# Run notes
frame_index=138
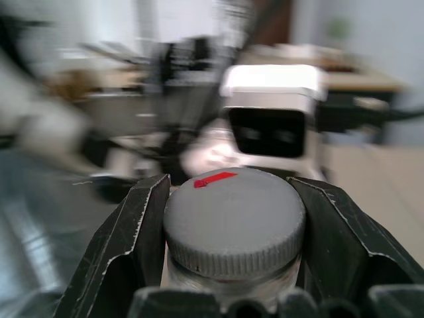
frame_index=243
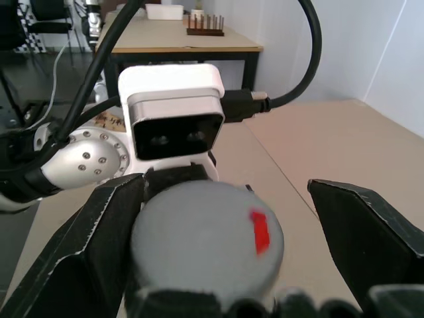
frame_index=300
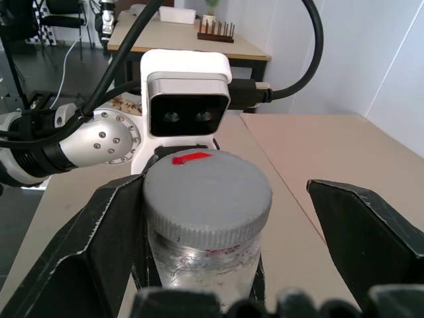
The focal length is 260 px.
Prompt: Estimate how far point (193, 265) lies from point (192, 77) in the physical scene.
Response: approximately 9cm

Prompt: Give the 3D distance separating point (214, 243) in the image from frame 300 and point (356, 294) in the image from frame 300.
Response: approximately 4cm

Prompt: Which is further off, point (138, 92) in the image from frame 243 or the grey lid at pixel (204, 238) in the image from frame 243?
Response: point (138, 92) in the image from frame 243

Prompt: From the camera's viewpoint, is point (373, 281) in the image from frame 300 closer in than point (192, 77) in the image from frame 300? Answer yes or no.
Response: yes

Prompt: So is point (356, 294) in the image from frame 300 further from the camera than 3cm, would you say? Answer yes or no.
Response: yes

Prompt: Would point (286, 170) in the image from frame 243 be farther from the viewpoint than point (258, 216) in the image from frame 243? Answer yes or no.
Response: yes

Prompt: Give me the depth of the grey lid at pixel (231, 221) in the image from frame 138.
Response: approximately 8cm

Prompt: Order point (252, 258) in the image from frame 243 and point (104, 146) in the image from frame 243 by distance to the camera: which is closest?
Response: point (252, 258) in the image from frame 243

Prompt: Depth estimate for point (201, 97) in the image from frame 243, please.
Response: approximately 12cm

